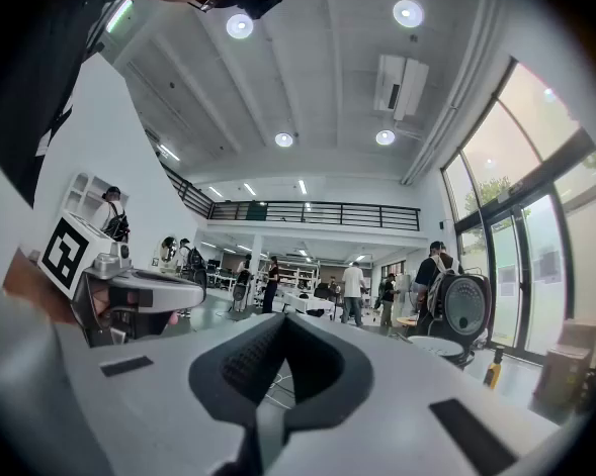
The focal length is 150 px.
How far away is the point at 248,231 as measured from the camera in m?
4.946

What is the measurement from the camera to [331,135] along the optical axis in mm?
4689

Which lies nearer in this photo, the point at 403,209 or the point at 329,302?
the point at 329,302

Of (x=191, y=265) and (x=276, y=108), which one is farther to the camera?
(x=276, y=108)

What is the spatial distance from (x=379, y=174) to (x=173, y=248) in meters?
6.442

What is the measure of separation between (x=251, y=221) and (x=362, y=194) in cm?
384.8

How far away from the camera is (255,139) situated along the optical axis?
205.69 inches

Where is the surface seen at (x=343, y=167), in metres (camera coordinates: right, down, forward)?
(1.641, -2.525, 5.089)

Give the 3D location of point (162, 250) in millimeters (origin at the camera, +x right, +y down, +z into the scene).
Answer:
(-2840, 251, 2525)

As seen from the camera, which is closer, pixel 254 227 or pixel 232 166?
pixel 254 227

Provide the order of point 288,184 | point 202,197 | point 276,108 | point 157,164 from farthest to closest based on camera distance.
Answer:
point 288,184 > point 202,197 > point 276,108 > point 157,164

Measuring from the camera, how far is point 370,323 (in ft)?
13.938

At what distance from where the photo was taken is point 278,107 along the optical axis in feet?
12.743

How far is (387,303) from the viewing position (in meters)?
4.275

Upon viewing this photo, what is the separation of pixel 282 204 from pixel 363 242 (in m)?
3.126

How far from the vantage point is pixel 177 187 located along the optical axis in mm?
4328

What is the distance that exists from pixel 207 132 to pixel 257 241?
474.8 cm

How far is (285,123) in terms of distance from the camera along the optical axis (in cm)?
445.0

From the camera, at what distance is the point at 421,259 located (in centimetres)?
400.5

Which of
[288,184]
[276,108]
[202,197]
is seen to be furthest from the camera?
[288,184]

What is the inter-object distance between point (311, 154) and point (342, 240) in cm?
348.3

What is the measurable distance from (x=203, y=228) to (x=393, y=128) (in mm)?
7045

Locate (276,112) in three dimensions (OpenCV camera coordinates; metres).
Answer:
(-0.630, -4.024, 4.052)
